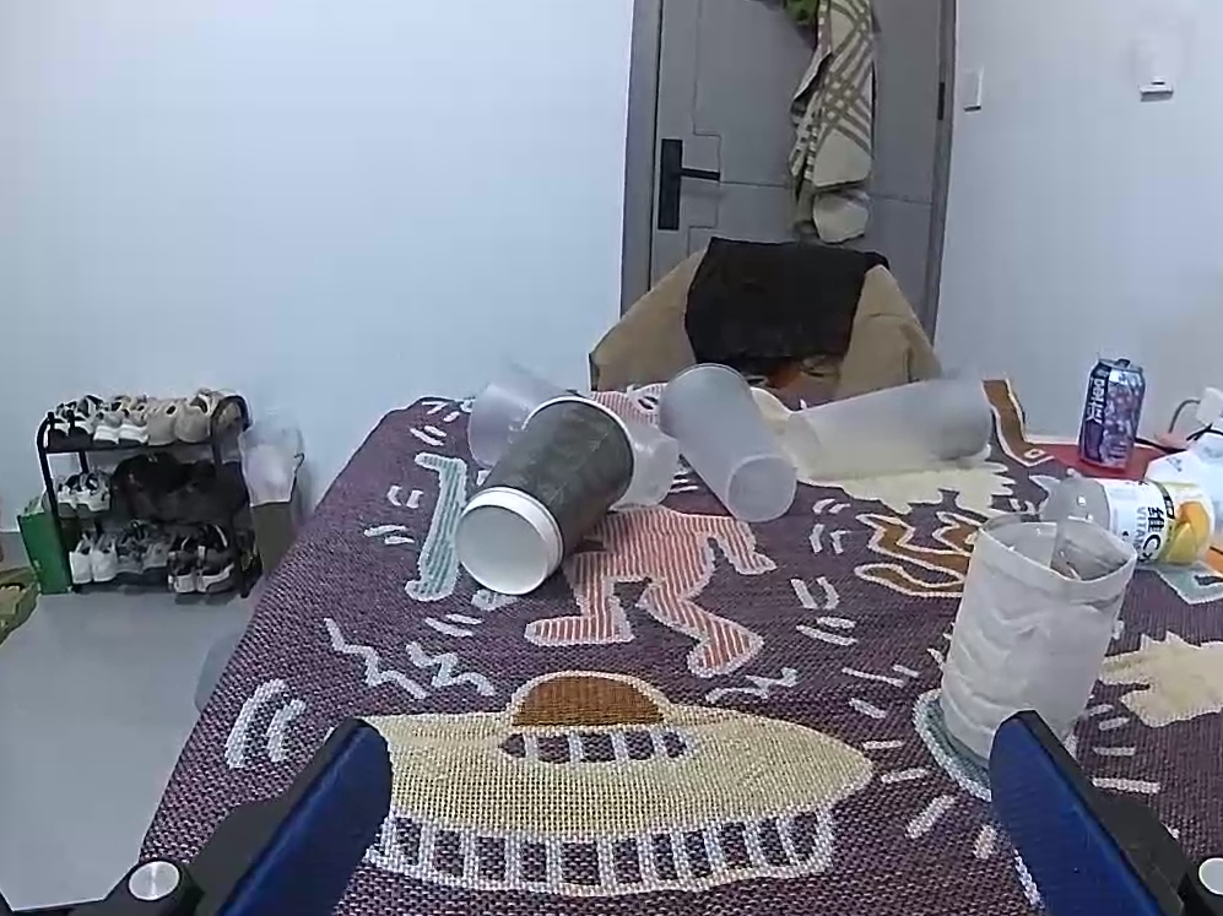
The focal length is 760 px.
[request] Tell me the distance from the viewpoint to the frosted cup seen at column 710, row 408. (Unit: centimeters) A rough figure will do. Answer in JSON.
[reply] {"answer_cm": 60}
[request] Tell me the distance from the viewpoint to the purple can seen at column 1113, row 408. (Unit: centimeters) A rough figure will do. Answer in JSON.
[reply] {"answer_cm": 71}
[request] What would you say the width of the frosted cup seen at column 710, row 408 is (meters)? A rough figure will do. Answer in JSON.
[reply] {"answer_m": 0.07}
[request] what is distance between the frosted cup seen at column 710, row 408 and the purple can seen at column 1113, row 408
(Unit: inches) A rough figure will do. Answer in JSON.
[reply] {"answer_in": 18}
